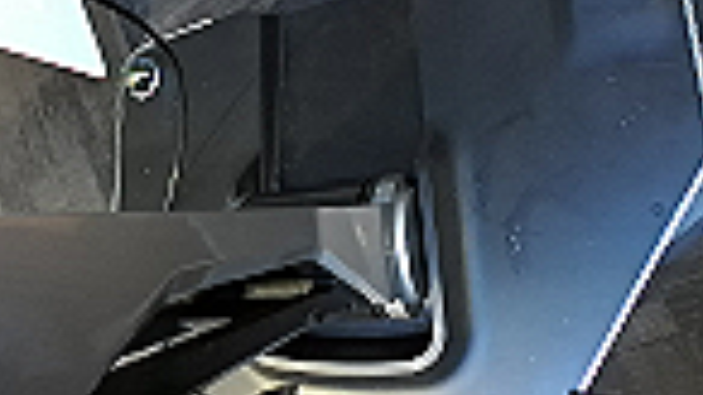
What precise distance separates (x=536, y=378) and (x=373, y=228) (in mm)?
191

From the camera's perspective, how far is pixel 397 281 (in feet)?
1.094

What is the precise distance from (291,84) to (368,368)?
340 millimetres

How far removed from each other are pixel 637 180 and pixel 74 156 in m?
1.108

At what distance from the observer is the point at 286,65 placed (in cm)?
53.1

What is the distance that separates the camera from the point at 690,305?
54.9 cm

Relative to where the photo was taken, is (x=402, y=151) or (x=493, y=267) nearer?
(x=493, y=267)

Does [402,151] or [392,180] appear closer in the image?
[392,180]

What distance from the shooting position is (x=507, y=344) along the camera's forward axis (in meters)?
0.353

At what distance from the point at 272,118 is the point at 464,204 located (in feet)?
0.853

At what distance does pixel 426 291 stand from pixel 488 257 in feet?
0.208

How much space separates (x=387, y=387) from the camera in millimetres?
382

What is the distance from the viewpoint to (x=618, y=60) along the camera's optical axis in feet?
1.141

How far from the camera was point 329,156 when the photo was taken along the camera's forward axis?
1.580 ft

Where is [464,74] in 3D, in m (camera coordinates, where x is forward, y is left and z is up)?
(0.400, -0.108, 0.117)

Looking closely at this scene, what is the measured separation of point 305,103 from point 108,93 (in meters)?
0.678

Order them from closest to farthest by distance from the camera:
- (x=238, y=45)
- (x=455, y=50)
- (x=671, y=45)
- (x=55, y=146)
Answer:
(x=671, y=45) < (x=455, y=50) < (x=238, y=45) < (x=55, y=146)

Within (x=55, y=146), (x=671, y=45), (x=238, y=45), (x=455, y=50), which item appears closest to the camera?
(x=671, y=45)

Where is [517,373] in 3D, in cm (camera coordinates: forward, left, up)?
(34.8, -14.0, -14.8)

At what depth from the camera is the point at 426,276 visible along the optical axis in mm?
362

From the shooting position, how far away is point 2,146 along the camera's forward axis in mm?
1099

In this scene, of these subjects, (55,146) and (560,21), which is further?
(55,146)

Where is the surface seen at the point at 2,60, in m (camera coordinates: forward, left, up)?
(1.092, 0.893, 0.351)
